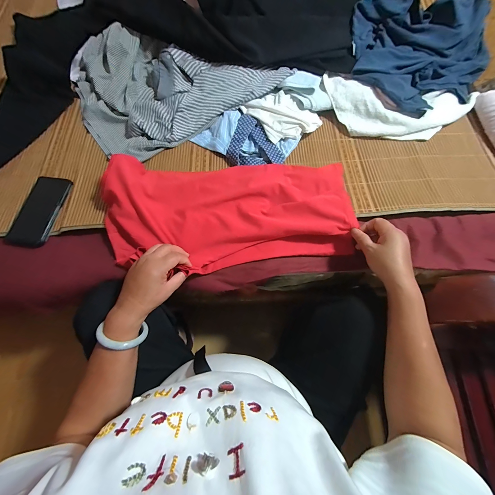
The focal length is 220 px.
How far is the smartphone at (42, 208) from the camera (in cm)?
49.3
